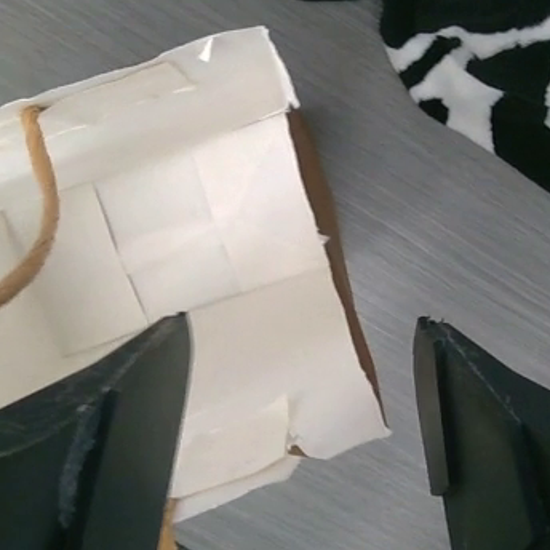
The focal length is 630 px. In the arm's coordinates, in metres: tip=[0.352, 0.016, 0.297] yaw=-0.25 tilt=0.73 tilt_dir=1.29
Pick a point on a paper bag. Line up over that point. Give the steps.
Paper bag: at (187, 170)
Spot straight below the gripper: (299, 225)
Offset right in the picture ≈ -0.076 m
Offset up in the picture ≈ 0.037 m
Picture right, in the arm's axes = (cos(yaw), sin(yaw)) = (cos(-0.25), sin(-0.25)) = (0.969, -0.247)
Picture up, in the arm's axes = (-sin(yaw), cos(yaw)) = (0.247, 0.969)
Move = offset right × picture right + offset up × picture up = -0.076 × (0.969, -0.247) + 0.037 × (0.247, 0.969) = (-0.065, 0.055) m
Target = tip + move = (0.352, 0.016) + (-0.065, 0.055) = (0.287, 0.071) m
Length of the move = √((-0.065)² + 0.055²) = 0.085 m
Lined up before moving (within 0.02 m)? 0.085 ≥ 0.02, so no
